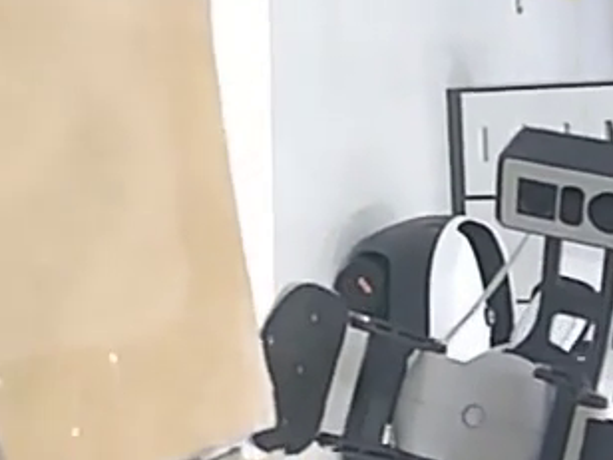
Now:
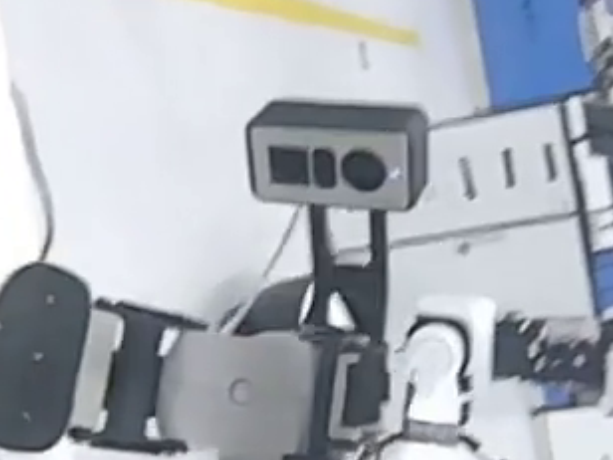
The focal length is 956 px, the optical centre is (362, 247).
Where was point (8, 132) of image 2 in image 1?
[257, 69]
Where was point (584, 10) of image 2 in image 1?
out of view
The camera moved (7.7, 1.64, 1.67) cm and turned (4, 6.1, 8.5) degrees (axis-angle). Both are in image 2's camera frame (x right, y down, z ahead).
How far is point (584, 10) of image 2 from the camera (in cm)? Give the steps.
Match in image 1: out of view, so can't triangulate
Estimated depth ≈ 610.7 cm
